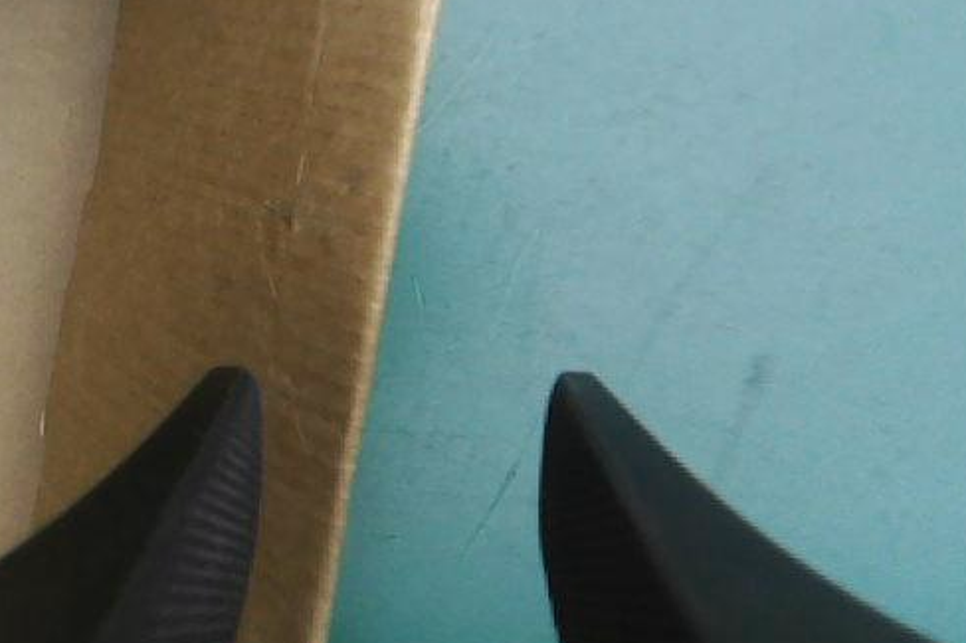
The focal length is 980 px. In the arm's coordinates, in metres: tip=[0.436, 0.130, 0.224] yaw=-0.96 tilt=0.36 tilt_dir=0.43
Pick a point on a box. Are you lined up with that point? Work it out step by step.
Box: at (97, 50)
Where the gripper would land: (358, 300)
Gap right in the picture ≈ -0.068 m
Gap up in the picture ≈ 0.063 m
Picture right, in the arm's axes = (cos(yaw), sin(yaw)) = (cos(-0.96), sin(-0.96)) = (0.574, -0.819)
Picture up, in the arm's axes = (-sin(yaw), cos(yaw)) = (0.819, 0.574)
Move = gap right × picture right + gap up × picture up = -0.068 × (0.574, -0.819) + 0.063 × (0.819, 0.574) = (0.013, 0.092) m
Target = tip + move = (0.436, 0.130) + (0.013, 0.092) = (0.449, 0.222) m
Length of the move = √(0.013² + 0.092²) = 0.093 m
Lined up (within 0.02 m)? 0.093 ≥ 0.02, so no
